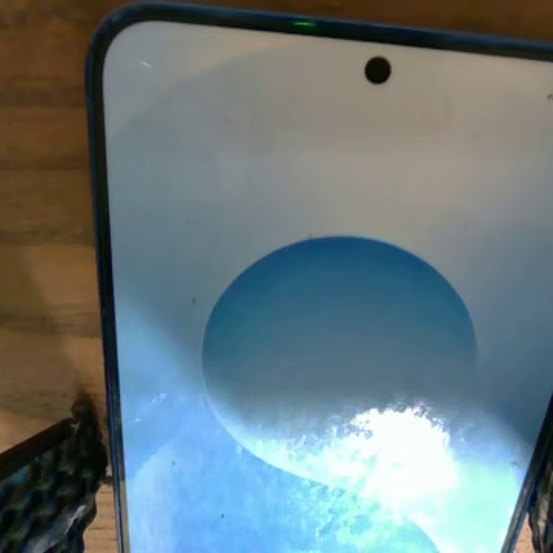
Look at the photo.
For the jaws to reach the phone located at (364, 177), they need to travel 0.8 cm right, 5.4 cm up and 0.1 cm back.
